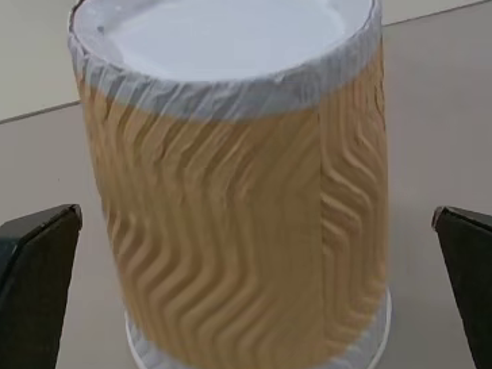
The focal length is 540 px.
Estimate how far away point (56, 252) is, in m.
0.092
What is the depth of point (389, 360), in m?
0.125
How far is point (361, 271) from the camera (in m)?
0.112
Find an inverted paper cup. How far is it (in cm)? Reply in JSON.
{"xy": [231, 183], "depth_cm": 9.0}
